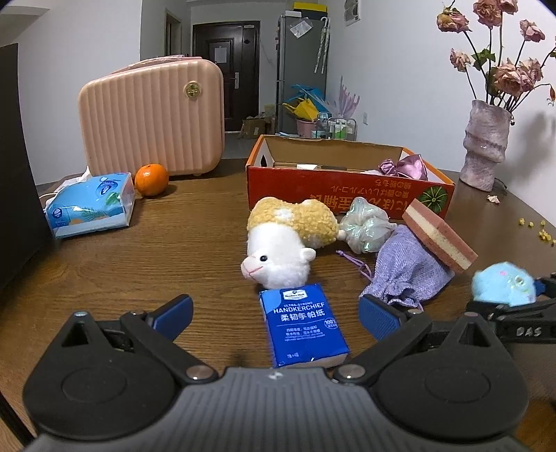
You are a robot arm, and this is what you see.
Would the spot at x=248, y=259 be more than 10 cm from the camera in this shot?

yes

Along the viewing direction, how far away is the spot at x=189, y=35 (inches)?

around 131.4 in

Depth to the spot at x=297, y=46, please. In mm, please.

around 2364 mm

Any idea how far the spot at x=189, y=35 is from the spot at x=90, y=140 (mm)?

around 4482 mm

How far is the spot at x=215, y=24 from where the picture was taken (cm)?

around 335.4 cm

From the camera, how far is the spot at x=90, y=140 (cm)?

around 40.6 cm

